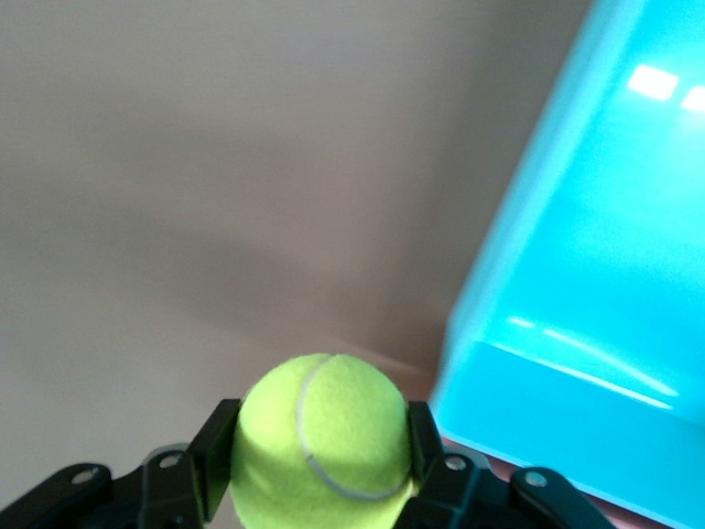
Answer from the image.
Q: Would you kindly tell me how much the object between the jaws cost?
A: I'm sorry, but I can't tell what it cost from a photo.
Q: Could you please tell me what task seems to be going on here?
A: A gripper seems to be holding a tennis ball next to a blue container, perhaps to move it in or out.
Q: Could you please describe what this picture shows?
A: The picture shows a yellow-green tennis ball between two black gripper fingers, with a shiny bright blue container to the right and a plain greyish surface behind.
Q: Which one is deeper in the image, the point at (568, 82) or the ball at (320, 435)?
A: point at (568, 82)
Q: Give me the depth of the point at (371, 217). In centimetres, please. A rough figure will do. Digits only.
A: 28
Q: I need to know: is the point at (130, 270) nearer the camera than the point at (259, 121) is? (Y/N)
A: N
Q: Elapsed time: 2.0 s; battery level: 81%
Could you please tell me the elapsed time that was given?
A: 2.0 s
